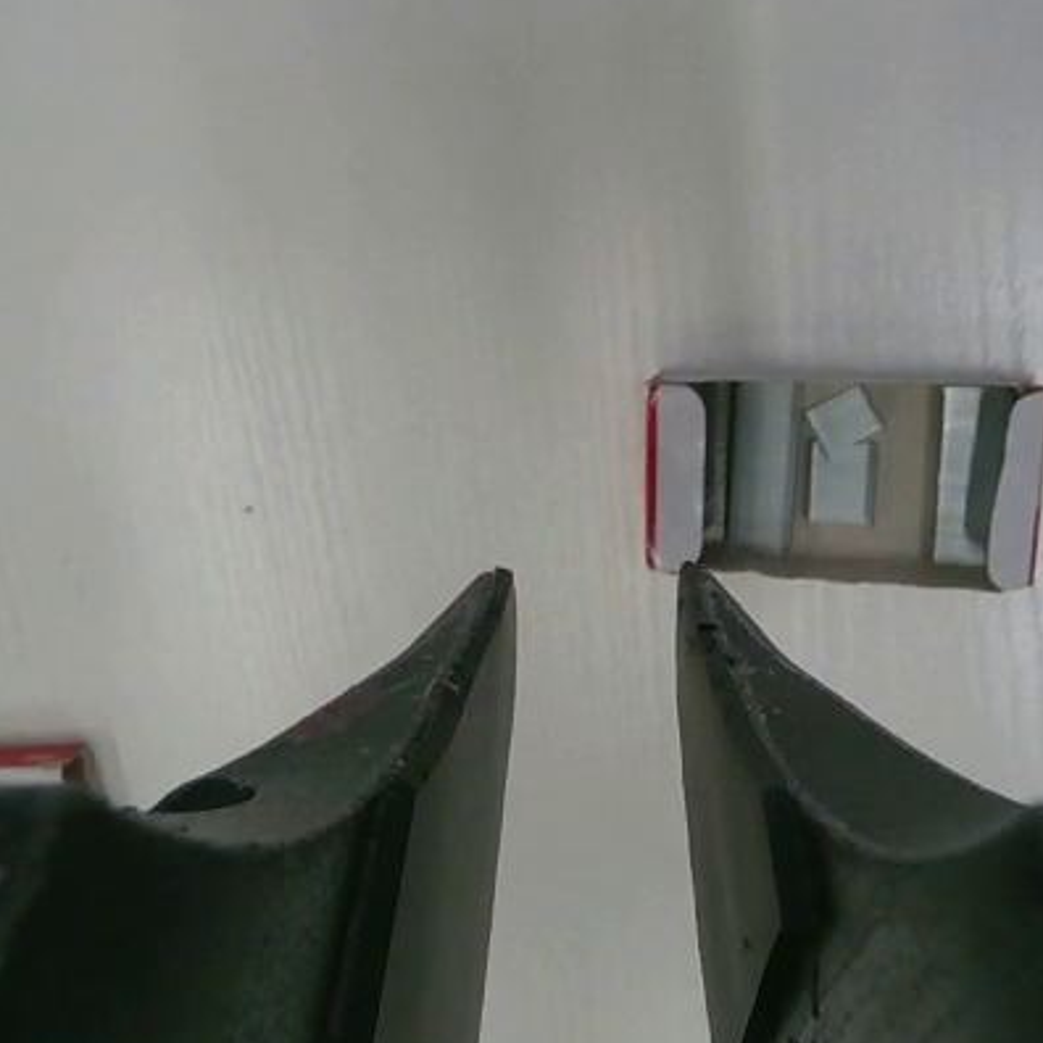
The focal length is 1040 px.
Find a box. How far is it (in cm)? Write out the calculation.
Location: (741, 449)
Edges: (645, 470), (1042, 488)
Size in pixels = √((1042 − 645)² + (488 − 470)²) = 397 px
Physical size ≈ 7.3 cm
Distance = focal length × physical size ÷ size in pixels = 1040 × 7.3 ÷ 397 = 19.1 cm
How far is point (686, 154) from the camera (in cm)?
19.4
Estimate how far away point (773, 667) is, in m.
0.105
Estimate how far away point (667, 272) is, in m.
0.199
